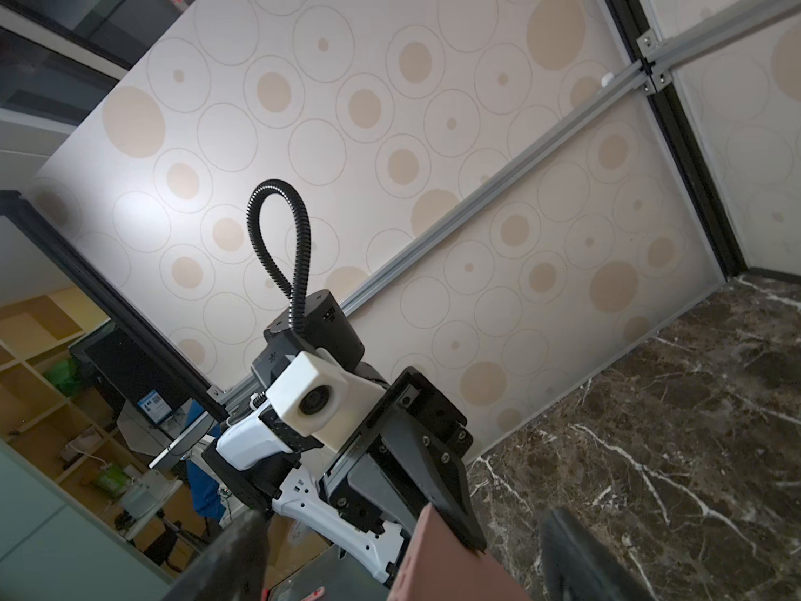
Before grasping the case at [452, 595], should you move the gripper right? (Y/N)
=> Y
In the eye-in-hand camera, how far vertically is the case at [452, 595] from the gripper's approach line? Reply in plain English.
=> 4 centimetres down in the tool frame.
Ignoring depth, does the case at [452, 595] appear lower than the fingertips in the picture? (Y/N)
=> Y.
